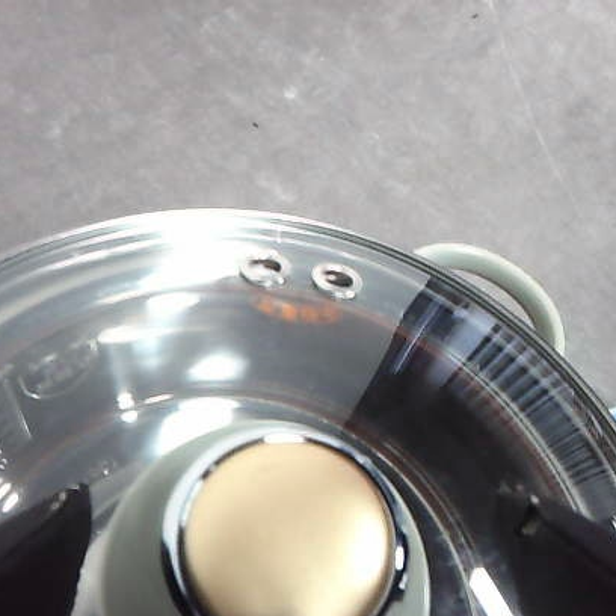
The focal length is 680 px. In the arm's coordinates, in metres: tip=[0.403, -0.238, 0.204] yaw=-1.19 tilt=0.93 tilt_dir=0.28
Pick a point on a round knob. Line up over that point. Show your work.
Round knob: pixel (283, 551)
Spot straight below the gripper: (292, 502)
Gap right in the image: about -0.001 m
Gap up in the image: about -0.009 m
Image right, in the arm's axes = (cos(yaw), sin(yaw)) = (cos(-1.19), sin(-1.19)) = (0.372, -0.928)
Image up, in the arm's axes = (-sin(yaw), cos(yaw)) = (0.928, 0.372)
Move = gap right * image right + gap up * image up = -0.001 * (0.372, -0.928) + (-0.009) * (0.928, 0.372) = (-0.009, -0.002) m
Target = tip + move = (0.403, -0.238) + (-0.009, -0.002) = (0.394, -0.240) m
Distance to move = sqrt((-0.009)^2 + (-0.002)^2) = 0.009 m
Already lined up (within 0.02 m)? 0.009 < 0.02, so yes
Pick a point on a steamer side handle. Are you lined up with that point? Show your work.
Steamer side handle: pixel (509, 278)
Spot straight below the gripper: (292, 502)
Gap right in the image: about 0.093 m
Gap up in the image: about 0.119 m
Image right, in the arm's axes = (cos(yaw), sin(yaw)) = (cos(-1.19), sin(-1.19)) = (0.372, -0.928)
Image up, in the arm's axes = (-sin(yaw), cos(yaw)) = (0.928, 0.372)
Move = gap right * image right + gap up * image up = 0.093 * (0.372, -0.928) + 0.119 * (0.928, 0.372) = (0.145, -0.042) m
Target = tip + move = (0.403, -0.238) + (0.145, -0.042) = (0.548, -0.280) m
Distance to move = sqrt(0.145^2 + (-0.042)^2) = 0.151 m
Lined up (within 0.02 m)? 0.151 >= 0.02, so no
